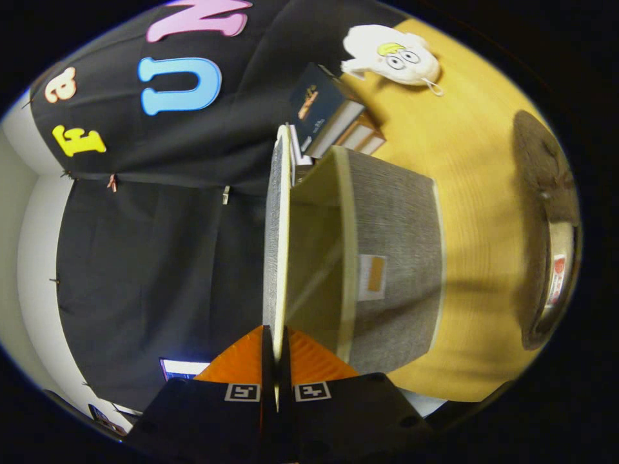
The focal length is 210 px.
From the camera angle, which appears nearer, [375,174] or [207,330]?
[375,174]

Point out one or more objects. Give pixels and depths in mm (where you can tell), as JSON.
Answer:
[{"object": "wooden table", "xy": [472, 167]}, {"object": "dark round mat", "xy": [541, 162]}, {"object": "white plush toy", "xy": [391, 54]}, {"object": "grey fabric storage box", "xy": [398, 257], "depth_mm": 174}]

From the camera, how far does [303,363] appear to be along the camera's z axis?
87 mm

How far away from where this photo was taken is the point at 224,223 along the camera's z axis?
105.6cm

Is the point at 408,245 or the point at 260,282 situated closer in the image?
the point at 408,245

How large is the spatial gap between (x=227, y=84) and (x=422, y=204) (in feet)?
2.32

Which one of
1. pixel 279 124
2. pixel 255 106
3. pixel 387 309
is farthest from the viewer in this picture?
pixel 279 124

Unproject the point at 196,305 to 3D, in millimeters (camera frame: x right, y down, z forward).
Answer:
(-544, 420, 877)

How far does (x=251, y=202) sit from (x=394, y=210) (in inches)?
41.46

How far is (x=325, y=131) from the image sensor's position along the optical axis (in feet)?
1.00

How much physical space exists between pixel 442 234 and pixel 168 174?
1235 mm

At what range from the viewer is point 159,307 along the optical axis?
79.7cm

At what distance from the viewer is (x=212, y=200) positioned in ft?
3.50

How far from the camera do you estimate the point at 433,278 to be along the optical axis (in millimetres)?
205

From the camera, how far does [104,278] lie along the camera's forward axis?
2.304 ft

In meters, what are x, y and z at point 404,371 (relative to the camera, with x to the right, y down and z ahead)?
(0.167, 0.249, 0.241)

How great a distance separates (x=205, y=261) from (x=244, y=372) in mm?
1020

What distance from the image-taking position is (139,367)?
615mm
